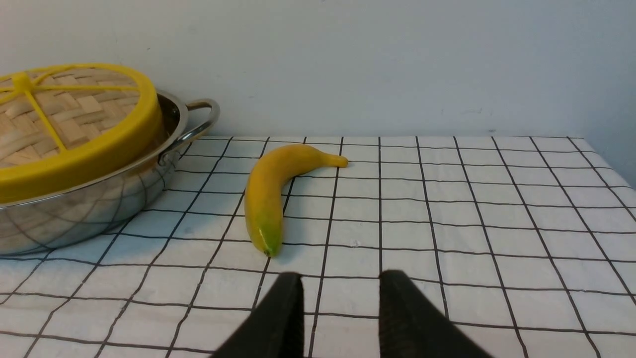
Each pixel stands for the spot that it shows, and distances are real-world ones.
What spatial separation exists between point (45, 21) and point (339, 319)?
492 mm

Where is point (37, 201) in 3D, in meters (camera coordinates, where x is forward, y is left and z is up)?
(0.340, 0.218, -0.011)

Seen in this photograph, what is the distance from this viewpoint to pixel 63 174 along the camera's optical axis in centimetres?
35.1

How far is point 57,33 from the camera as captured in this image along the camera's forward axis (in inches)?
21.18

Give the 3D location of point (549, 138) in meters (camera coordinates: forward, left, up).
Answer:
(0.551, -0.270, 0.059)

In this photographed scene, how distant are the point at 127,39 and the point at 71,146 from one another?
0.731 ft

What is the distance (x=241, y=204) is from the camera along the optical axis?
1.484 feet

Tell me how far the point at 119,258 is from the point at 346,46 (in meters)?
0.329

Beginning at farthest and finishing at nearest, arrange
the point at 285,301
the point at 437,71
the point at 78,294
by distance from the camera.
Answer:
1. the point at 437,71
2. the point at 78,294
3. the point at 285,301

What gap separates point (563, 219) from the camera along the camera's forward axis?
0.413 m

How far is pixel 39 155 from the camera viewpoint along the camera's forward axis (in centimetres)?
36.0

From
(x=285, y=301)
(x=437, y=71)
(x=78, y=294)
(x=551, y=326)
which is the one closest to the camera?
(x=285, y=301)

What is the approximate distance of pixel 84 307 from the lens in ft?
1.110

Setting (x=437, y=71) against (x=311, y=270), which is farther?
(x=437, y=71)

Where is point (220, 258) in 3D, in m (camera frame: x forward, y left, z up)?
(0.383, 0.091, -0.060)

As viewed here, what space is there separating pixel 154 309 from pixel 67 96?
0.225 metres

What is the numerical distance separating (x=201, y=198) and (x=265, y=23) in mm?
214

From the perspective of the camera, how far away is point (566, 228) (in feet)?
1.317

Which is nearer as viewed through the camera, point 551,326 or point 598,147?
point 551,326

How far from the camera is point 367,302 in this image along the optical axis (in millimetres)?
335

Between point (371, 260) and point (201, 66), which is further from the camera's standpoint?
point (201, 66)

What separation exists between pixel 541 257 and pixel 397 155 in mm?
209

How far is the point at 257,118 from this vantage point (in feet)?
1.916
